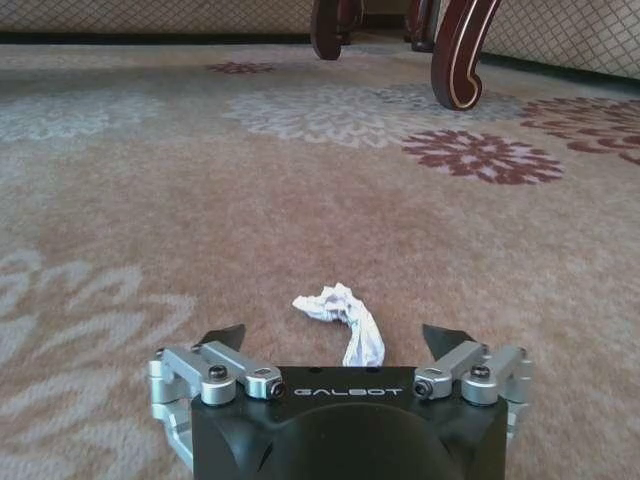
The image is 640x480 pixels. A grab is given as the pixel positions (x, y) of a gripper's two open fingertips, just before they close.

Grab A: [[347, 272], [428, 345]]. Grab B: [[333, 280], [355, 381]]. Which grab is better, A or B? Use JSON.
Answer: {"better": "B", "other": "misses"}

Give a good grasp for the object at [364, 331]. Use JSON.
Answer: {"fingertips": [[308, 286], [388, 368]]}

